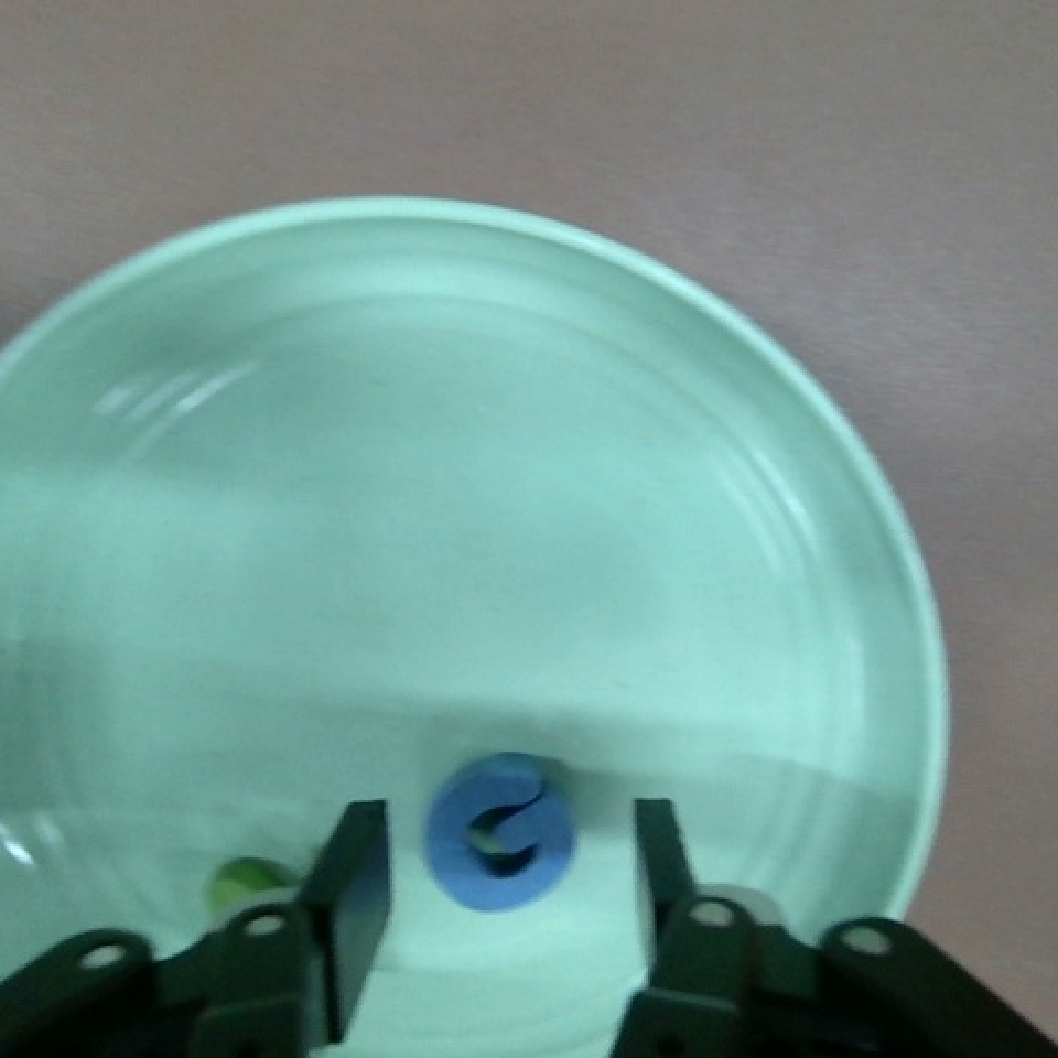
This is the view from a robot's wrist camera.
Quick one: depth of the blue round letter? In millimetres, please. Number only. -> 178
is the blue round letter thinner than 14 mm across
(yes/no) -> no
